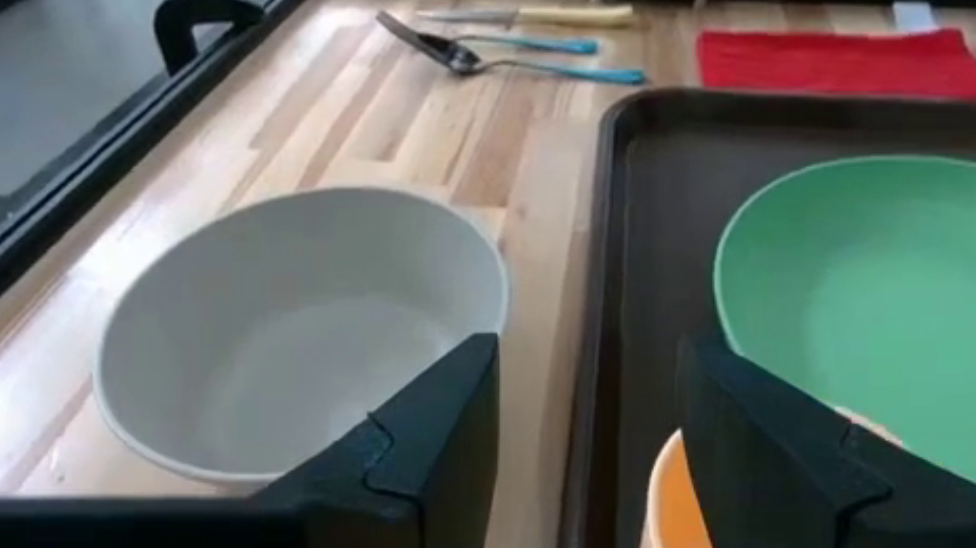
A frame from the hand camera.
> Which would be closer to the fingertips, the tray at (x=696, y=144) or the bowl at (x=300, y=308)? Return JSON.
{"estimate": "bowl"}
